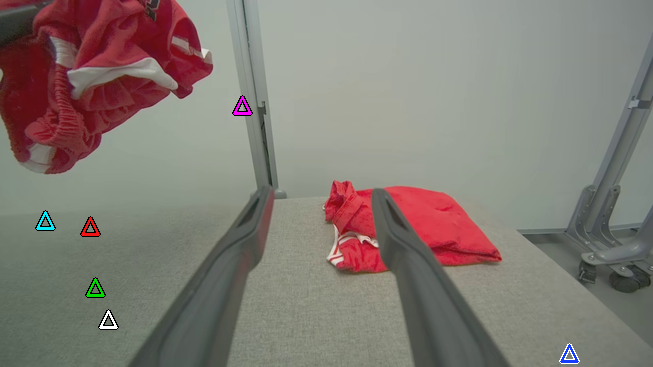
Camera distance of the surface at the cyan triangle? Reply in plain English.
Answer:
About 42 cm.
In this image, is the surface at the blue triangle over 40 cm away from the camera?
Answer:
no
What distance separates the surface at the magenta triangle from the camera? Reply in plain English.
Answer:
64 cm, roughly.
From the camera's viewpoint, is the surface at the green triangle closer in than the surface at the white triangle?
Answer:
no
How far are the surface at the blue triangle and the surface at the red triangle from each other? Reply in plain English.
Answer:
I'd say 61 cm.
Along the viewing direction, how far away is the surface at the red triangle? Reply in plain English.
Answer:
39 cm or so.
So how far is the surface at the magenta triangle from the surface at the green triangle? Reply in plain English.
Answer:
My estimate is 49 cm.
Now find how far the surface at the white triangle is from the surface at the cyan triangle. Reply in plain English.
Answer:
Around 35 cm, point to point.
